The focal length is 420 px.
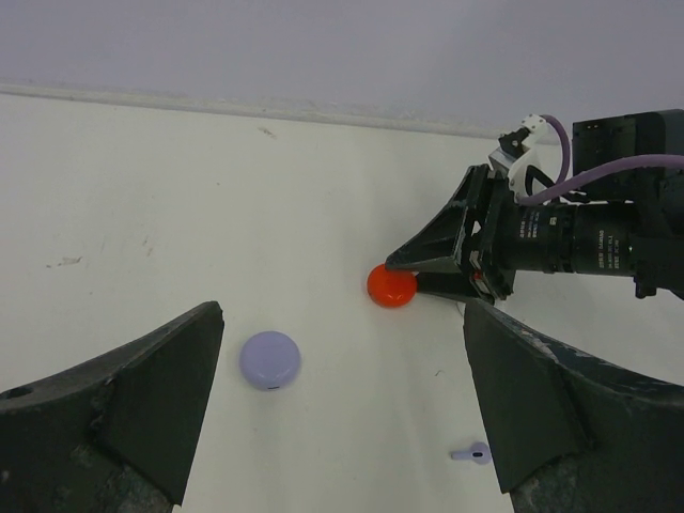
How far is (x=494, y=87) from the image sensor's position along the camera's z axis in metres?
0.603

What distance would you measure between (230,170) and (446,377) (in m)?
0.337

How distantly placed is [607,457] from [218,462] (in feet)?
0.947

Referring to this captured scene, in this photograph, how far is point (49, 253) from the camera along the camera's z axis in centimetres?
37.9

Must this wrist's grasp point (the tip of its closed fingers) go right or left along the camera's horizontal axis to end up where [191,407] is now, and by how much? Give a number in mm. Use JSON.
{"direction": "left", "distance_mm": 42}

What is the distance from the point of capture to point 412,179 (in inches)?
21.93

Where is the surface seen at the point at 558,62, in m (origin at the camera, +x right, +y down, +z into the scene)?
(0.297, -0.274, 0.585)

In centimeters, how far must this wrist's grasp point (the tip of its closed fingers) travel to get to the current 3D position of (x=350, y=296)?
26.5

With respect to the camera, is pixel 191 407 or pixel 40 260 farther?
pixel 40 260

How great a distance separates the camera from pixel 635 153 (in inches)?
11.02

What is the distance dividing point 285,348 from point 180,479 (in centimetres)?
23.2

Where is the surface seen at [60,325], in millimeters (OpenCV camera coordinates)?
(-236, 57, 338)

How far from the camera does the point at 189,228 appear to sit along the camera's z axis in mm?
431

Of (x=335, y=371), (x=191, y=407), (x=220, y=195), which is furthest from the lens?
(x=220, y=195)

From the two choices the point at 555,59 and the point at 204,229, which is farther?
the point at 555,59

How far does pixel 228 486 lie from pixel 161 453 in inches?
8.71

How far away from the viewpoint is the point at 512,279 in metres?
0.376

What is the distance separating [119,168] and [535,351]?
0.493 metres

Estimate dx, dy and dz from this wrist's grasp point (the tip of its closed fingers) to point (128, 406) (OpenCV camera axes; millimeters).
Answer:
(-43, 12, -64)

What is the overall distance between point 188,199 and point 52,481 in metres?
0.424

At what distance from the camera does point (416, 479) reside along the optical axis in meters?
0.313

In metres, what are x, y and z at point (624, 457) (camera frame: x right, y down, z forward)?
(0.043, 0.031, 0.064)

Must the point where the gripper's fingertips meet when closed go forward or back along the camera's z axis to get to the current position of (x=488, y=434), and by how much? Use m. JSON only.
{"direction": "back", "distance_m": 0.026}

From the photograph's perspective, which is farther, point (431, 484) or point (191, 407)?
point (431, 484)

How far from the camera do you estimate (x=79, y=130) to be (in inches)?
19.46

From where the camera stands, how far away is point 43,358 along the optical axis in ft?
1.046

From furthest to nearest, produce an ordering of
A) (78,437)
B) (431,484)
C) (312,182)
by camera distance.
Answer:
(312,182) > (431,484) > (78,437)
